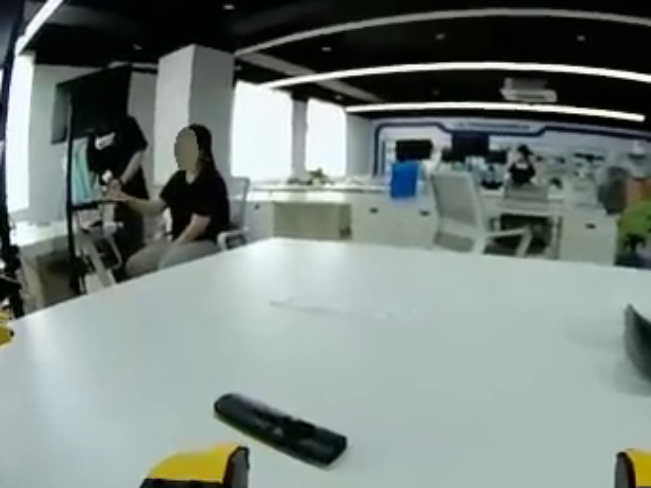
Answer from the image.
* **point (118, 193) depth value (feet):** 6.9
* **line length point (125, 243) to point (373, 473) (feet):** 7.5
* **closer to viewer point (614, 110) vs point (137, 250):** point (137, 250)
* **point (265, 122) distance from lens (feet):** 15.7
* **point (101, 195) camera depth (feet):** 6.3
